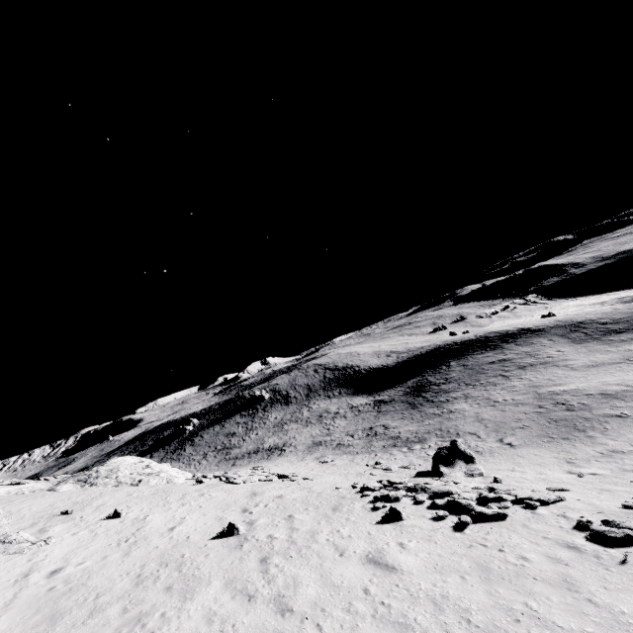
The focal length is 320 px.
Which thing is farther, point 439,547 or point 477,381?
point 477,381

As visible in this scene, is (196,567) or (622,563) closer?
(622,563)

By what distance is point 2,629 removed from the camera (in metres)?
8.46

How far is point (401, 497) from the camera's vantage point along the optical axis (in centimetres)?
1541

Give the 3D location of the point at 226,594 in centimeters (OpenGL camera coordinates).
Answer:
(-255, -792, -900)

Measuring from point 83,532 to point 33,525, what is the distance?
384 centimetres

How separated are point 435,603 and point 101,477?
91.1 ft

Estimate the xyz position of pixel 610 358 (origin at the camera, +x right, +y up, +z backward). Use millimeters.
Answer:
(38698, -5528, -41625)

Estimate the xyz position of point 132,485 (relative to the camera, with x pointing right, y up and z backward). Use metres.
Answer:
(-14.13, -12.92, -24.25)

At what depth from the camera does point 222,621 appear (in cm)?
798

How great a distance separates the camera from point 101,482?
24.9 metres

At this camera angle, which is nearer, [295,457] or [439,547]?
[439,547]

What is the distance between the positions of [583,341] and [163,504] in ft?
207

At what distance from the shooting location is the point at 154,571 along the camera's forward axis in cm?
1075

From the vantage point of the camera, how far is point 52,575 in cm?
1109

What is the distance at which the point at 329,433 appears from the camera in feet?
185

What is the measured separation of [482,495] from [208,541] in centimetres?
1187

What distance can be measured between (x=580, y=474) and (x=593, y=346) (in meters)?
41.4

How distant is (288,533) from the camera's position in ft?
41.3

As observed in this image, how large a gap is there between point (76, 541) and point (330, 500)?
11530mm

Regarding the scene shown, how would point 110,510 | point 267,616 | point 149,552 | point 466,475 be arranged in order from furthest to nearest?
point 466,475, point 110,510, point 149,552, point 267,616

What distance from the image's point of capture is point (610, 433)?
894 inches

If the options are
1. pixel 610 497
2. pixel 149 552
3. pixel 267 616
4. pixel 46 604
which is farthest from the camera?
pixel 610 497
